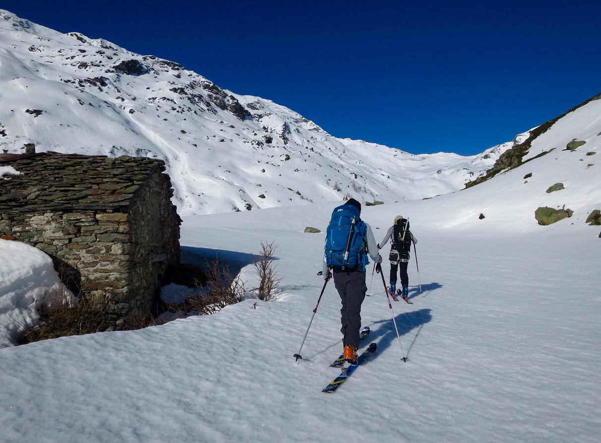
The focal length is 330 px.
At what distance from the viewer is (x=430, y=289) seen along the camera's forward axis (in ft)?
29.6

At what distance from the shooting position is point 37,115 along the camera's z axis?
189 ft

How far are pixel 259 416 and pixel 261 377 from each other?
0.71 m

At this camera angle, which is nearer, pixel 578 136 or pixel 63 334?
pixel 63 334

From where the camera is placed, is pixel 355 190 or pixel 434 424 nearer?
pixel 434 424

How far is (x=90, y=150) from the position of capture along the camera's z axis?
56031mm

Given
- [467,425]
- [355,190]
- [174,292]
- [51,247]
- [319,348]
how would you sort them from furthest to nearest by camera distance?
[355,190] → [174,292] → [51,247] → [319,348] → [467,425]

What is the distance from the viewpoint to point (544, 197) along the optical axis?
923 inches

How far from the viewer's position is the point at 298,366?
3998 mm

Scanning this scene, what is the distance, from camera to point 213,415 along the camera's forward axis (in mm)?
2982

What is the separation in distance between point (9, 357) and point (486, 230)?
25887 millimetres

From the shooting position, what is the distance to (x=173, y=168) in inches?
2472

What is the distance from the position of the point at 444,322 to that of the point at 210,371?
13.9 feet

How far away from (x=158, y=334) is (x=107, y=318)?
288cm

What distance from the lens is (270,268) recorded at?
24.5ft

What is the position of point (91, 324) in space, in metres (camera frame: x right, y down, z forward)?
(-3.86, 1.89, 6.09)

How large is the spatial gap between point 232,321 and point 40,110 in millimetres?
72928

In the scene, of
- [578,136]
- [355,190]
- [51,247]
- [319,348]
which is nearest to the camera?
[319,348]

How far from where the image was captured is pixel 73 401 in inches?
114

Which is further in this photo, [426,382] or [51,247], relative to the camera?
[51,247]

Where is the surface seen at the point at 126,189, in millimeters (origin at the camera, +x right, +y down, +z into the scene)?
(-3994, -724, 7570)

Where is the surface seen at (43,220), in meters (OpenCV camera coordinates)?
(-5.37, -0.03, 6.89)

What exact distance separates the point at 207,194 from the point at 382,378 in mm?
55186
